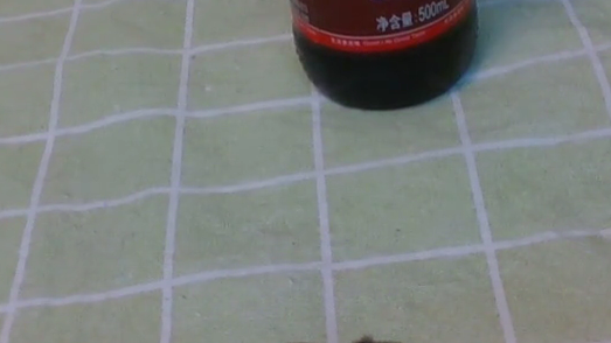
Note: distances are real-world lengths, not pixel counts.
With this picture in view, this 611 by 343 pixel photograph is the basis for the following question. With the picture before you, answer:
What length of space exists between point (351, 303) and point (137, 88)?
134mm

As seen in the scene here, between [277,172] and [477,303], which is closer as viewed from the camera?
[477,303]

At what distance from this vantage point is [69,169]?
35.8 centimetres

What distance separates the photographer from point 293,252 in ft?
1.037

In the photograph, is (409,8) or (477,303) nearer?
(477,303)

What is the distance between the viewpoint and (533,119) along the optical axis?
0.343 m

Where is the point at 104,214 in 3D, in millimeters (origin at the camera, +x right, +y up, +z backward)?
(-65, -14, -340)

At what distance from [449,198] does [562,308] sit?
53 mm

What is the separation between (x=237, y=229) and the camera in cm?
32.7

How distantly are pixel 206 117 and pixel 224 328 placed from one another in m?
0.095

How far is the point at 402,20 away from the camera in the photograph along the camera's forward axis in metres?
0.330

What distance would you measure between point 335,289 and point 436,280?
29 millimetres

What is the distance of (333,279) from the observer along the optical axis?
30.6 centimetres

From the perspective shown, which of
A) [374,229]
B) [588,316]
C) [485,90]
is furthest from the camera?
[485,90]

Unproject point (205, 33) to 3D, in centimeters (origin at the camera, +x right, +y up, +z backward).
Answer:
(-3.9, 5.4, -40.7)

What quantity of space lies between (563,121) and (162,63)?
0.150m

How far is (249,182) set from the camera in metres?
0.342

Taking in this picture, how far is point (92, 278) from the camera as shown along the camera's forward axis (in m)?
0.321

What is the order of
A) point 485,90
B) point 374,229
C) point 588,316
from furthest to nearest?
point 485,90 → point 374,229 → point 588,316

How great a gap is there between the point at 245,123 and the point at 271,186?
0.113ft

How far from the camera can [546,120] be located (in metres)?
0.343

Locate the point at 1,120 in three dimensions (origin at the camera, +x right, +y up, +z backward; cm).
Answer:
(-11.0, 1.8, -38.4)

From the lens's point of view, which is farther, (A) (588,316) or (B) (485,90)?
(B) (485,90)
